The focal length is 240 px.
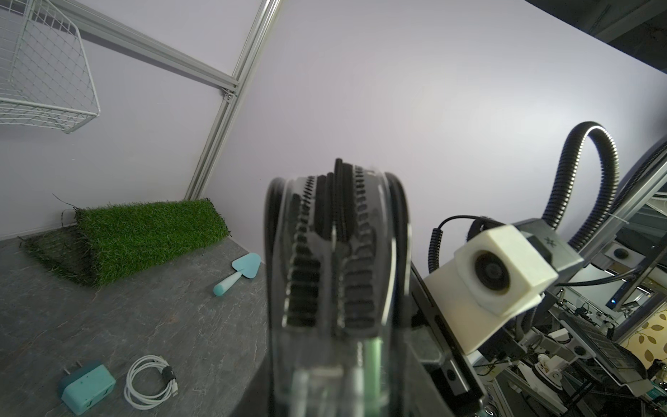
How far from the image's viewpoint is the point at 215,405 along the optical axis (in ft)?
1.32

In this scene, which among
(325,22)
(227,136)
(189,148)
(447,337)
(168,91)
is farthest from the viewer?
(227,136)

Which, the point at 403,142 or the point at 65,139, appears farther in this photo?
the point at 403,142

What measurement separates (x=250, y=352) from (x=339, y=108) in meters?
0.62

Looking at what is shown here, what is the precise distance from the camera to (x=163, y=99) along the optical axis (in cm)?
57.4

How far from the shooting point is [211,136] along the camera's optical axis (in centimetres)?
77.8

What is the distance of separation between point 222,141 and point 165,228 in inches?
12.57

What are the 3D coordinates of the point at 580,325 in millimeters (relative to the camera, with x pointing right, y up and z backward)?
(614, -273, -605)

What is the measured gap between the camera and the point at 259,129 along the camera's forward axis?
77.0 cm

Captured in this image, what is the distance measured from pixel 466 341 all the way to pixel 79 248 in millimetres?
665

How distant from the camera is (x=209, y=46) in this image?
600 mm

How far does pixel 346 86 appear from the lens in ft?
2.28

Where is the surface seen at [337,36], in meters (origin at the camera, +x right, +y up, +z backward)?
(0.010, 0.455, -0.680)

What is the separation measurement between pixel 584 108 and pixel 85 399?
1.08 meters

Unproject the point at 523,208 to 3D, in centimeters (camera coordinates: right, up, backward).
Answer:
(51.0, 0.1, -65.2)

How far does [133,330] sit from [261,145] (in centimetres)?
54.0

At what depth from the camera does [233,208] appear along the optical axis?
830 mm

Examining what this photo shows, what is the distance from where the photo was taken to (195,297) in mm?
545

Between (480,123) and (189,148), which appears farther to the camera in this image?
(189,148)

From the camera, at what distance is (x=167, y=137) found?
64.5 centimetres

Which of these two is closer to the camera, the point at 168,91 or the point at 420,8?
the point at 168,91

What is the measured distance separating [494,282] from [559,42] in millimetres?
788

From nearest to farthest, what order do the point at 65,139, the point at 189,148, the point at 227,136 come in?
the point at 65,139, the point at 189,148, the point at 227,136
